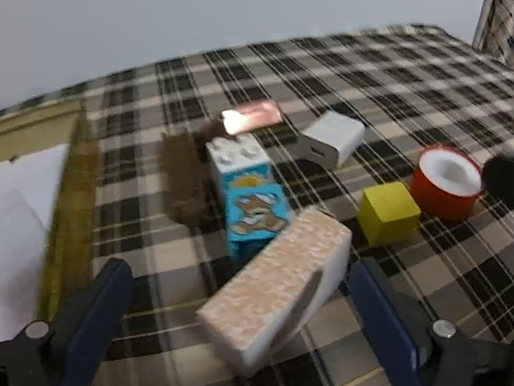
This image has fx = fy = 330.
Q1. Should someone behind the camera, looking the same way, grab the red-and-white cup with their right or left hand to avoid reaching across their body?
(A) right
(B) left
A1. A

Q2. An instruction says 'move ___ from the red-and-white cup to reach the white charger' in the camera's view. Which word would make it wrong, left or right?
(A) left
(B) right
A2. B

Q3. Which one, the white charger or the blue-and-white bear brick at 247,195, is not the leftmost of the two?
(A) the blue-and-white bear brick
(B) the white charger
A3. B

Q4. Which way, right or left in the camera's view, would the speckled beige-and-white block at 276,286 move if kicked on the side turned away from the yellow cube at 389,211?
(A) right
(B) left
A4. A

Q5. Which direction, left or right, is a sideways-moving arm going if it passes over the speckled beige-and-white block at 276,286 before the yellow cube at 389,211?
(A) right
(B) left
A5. A

